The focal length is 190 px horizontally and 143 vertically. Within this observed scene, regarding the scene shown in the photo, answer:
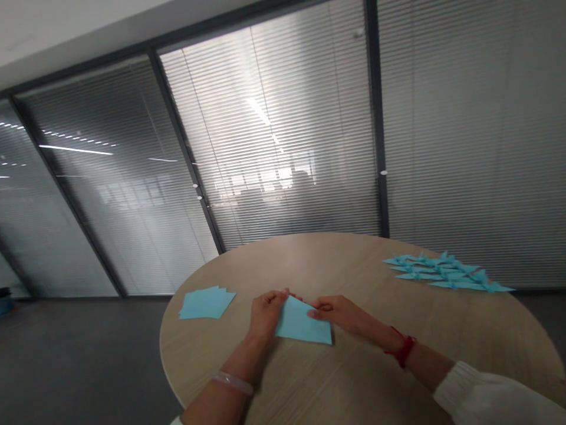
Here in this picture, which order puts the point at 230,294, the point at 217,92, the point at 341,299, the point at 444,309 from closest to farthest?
the point at 341,299, the point at 444,309, the point at 230,294, the point at 217,92

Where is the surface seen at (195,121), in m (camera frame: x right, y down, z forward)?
(-0.538, -0.735, 1.102)

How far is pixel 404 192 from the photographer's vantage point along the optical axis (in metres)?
1.167

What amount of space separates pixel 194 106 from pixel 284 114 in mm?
542

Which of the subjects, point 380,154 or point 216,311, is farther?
point 380,154

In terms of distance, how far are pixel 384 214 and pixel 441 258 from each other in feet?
2.058

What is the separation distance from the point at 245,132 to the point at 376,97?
0.694 m

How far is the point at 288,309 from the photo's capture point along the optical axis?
381 millimetres

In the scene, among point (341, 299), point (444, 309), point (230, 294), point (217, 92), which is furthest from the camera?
point (217, 92)

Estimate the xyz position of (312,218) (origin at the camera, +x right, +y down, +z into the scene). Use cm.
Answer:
(18.4, 5.6, 124.7)

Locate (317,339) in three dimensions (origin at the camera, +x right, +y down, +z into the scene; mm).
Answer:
(60, 297, 338)

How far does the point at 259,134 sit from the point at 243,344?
1.188 m

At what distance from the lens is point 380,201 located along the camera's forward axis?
46.28 inches

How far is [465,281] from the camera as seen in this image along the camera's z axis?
1.657 feet

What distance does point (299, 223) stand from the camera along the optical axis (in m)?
1.322

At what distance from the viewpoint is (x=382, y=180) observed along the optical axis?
113.1cm

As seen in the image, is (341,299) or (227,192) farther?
(227,192)

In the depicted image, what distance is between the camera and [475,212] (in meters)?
1.134

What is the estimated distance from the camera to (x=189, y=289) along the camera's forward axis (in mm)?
575

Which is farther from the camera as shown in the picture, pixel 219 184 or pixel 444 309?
pixel 219 184

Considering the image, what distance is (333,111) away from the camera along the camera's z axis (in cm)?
104.6

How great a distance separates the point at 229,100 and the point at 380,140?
87.9 cm

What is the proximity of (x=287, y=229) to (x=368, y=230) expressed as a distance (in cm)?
50.7
